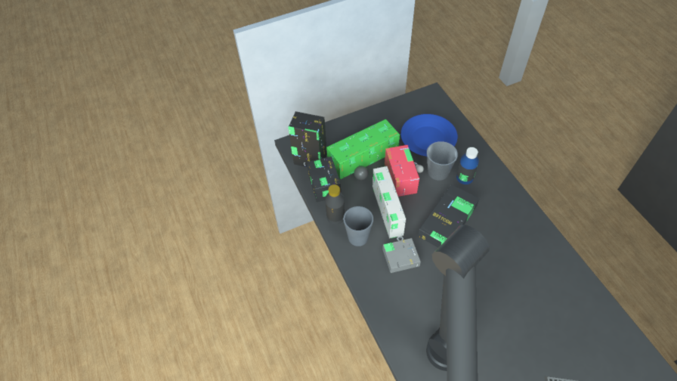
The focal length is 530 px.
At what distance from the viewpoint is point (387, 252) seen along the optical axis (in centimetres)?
141.2

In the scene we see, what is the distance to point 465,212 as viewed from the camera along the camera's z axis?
1.464 m

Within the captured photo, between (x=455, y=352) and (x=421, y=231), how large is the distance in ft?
1.843

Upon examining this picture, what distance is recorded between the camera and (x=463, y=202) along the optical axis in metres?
1.483

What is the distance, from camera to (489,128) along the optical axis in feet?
9.386

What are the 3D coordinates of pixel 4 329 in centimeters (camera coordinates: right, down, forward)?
(-142.7, 59.5, 227.5)

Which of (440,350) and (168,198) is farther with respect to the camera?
(168,198)

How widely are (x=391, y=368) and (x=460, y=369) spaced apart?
397 mm

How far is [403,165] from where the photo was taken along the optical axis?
59.83 inches

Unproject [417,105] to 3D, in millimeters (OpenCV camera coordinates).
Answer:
(260, -280, 1755)

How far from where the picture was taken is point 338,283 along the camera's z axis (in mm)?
2361

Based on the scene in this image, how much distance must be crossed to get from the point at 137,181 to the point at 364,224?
1679mm

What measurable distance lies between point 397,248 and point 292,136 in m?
0.434

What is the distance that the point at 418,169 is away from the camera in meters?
1.579

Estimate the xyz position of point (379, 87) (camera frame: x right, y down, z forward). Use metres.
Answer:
(0.157, -0.393, 2.031)

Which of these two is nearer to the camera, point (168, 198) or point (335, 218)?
point (335, 218)

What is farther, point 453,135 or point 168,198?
point 168,198

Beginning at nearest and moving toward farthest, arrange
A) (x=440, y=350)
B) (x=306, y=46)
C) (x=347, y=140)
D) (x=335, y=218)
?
(x=440, y=350) → (x=335, y=218) → (x=347, y=140) → (x=306, y=46)

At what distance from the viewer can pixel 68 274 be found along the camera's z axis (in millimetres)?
2421

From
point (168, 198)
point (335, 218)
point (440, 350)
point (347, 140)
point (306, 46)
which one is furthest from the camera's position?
point (168, 198)

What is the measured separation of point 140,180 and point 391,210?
1.742m

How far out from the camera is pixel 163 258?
2.454m

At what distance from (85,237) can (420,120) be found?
173.9cm
